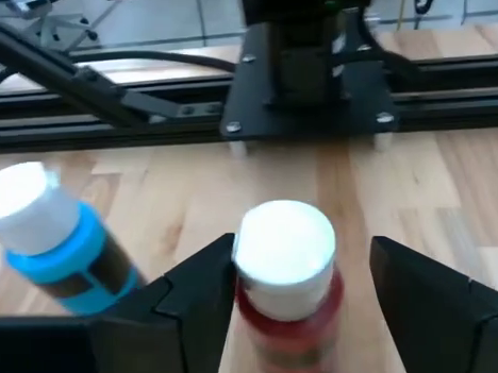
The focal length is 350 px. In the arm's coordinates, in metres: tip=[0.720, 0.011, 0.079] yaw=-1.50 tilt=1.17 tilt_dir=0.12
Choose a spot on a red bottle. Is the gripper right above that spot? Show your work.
Red bottle: at (286, 275)
Where the gripper would land: (308, 248)
Gap right in the image ≈ -0.005 m
Gap up in the image ≈ -0.021 m
Image right, in the arm's axes = (cos(yaw), sin(yaw)) = (cos(-1.50), sin(-1.50)) = (0.071, -0.997)
Image up, in the arm's axes = (-sin(yaw), cos(yaw)) = (0.997, 0.071)
Move = gap right * image right + gap up * image up = -0.005 * (0.071, -0.997) + (-0.021) * (0.997, 0.071) = (-0.021, 0.003) m
New position = tip + move = (0.720, 0.011) + (-0.021, 0.003) = (0.699, 0.014) m
Distance to move = sqrt((-0.021)^2 + 0.003^2) = 0.021 m
Lined up (within 0.02 m)? 0.021 >= 0.02, so no
